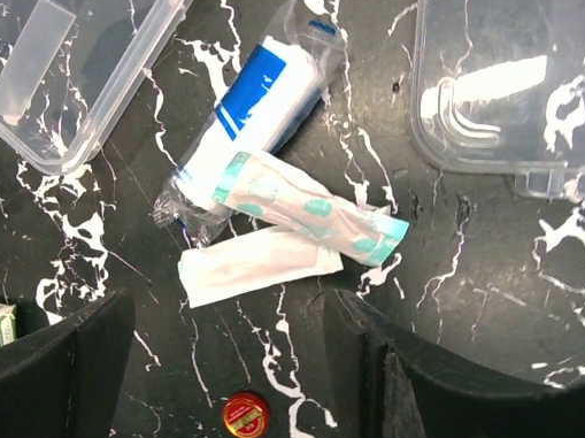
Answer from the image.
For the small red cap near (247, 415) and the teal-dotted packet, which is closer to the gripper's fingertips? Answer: The teal-dotted packet
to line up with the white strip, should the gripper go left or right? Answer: Right
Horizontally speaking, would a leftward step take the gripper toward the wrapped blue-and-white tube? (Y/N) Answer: N
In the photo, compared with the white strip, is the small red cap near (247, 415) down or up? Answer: Down
